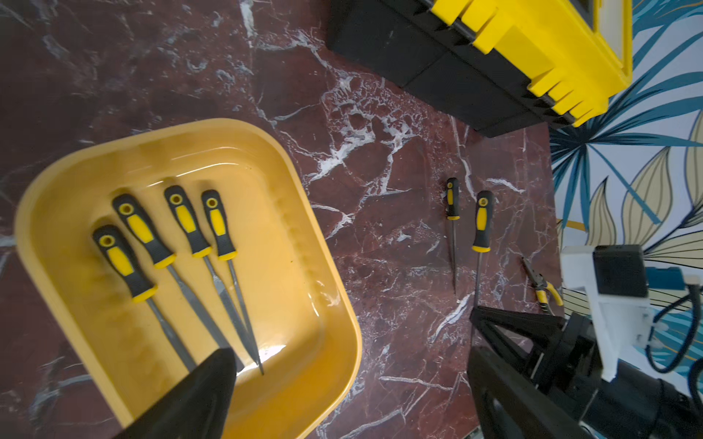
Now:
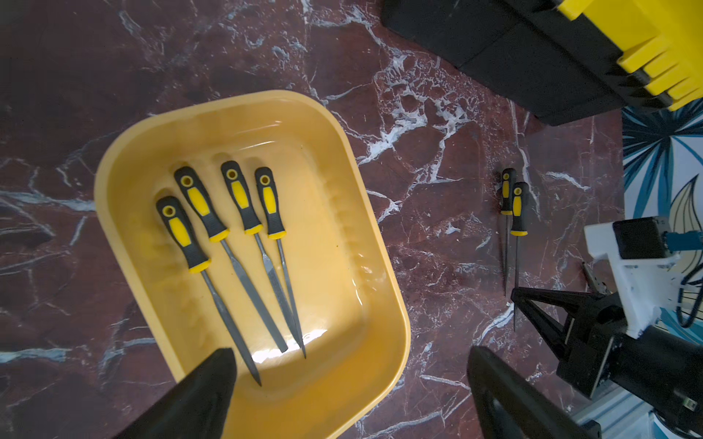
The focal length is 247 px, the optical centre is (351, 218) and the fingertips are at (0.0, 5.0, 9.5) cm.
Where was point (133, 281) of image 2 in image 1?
[62, 317]
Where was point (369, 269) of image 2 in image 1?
[321, 282]
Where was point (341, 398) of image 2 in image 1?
[300, 409]
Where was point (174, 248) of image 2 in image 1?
[114, 278]
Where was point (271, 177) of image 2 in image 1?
[218, 200]
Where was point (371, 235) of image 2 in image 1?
[319, 250]
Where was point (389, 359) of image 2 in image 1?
[345, 365]
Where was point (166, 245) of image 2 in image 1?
[104, 276]
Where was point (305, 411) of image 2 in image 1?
[263, 427]
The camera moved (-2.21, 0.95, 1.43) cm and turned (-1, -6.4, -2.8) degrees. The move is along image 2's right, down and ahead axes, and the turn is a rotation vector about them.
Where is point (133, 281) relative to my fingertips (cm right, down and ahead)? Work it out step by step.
In image 1: (62, 317)
Lens distortion: small
Without the rotation = (62, 317) rotated by (1, 6.4, 2.8) degrees = (118, 289)
Parallax in x = 118 - 133 = -15 px
Pixels from centre = 118 - 351 = -233 px
Depth = (focal length * move right - pixels from centre * move ahead) / parallax = (247 * (-2.21) - (-233) * 1.43) / (-15) = (-545.87 - (-333.19)) / (-15) = -212.68 / (-15) = 14.2 cm
Right of the camera ~ -12.6 cm
Down from the camera ~ 3.4 cm
From the fingertips = (right, down, depth) - fingertips = (-12.6, 3.4, 14.2) - (0.0, 5.0, 9.5) = (-12.6, -1.6, 4.7) cm
Would the fingertips close on that exact spot? no
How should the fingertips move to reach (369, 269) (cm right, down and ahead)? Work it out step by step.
In image 1: (321, 282)
Lens distortion: small
Without the rotation = (321, 282) rotated by (1, 6.4, 2.8) degrees = (346, 276)
Parallax in x = 346 - 369 = -23 px
Pixels from centre = 346 - 351 = -5 px
Depth = (focal length * move right - pixels from centre * move ahead) / parallax = (247 * (-2.21) - (-5) * 1.43) / (-23) = (-545.87 - (-7.15)) / (-23) = -538.72 / (-23) = 23.4 cm
Right of the camera ~ 1.8 cm
Down from the camera ~ 4.5 cm
From the fingertips = (right, down, depth) - fingertips = (1.8, 4.5, 23.4) - (0.0, 5.0, 9.5) = (1.8, -0.5, 13.9) cm
Would the fingertips close on that exact spot? no
